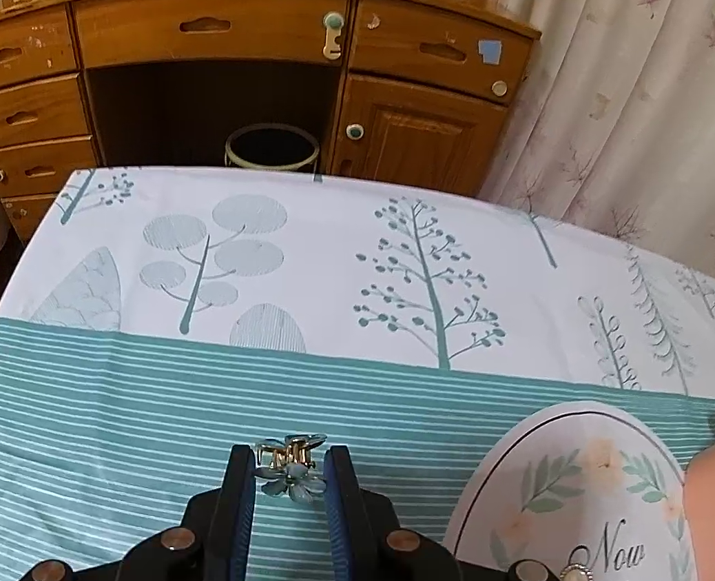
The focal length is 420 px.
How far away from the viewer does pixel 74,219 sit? 22.0 centimeters
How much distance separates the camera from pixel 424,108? 76.8 centimeters
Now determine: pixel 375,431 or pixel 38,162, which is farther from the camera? pixel 38,162
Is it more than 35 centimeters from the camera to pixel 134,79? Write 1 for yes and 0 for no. 1
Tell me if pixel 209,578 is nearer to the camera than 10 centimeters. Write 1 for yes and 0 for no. 1
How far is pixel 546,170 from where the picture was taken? 70.3 centimeters
